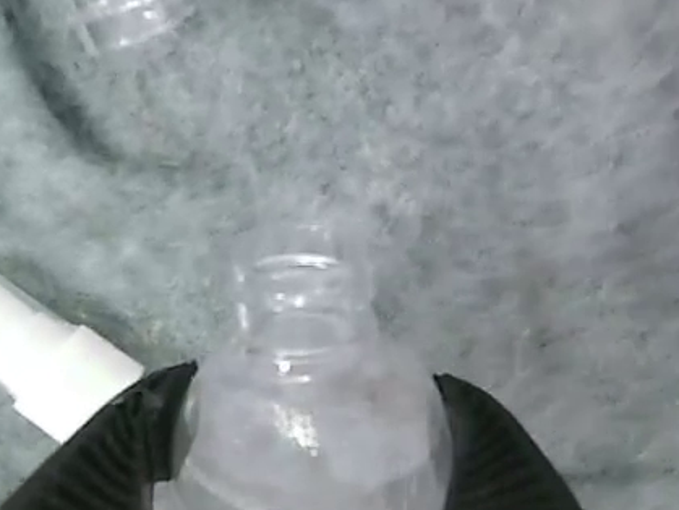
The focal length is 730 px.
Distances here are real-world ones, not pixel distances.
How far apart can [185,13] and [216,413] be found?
7.2 centimetres

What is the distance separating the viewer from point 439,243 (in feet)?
0.504

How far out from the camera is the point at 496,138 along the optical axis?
14.5 cm

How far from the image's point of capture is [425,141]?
5.69 inches

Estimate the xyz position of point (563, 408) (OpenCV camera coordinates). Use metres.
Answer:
(0.052, 0.036, 0.172)

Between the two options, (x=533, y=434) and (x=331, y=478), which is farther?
(x=533, y=434)

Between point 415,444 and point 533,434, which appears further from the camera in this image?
point 533,434

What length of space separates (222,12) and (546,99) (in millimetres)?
63

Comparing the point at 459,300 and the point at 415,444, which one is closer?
the point at 415,444

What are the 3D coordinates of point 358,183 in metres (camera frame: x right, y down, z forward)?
(0.004, -0.014, 0.148)

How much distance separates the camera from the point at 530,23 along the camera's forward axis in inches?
5.34

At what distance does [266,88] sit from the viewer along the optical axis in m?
0.139

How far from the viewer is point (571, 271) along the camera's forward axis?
0.516 feet

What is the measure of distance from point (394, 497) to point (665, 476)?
9.5cm

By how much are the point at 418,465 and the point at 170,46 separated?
8.7 centimetres

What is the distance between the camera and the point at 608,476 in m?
0.181

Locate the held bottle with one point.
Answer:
(300, 311)

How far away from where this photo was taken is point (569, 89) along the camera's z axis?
0.141 m
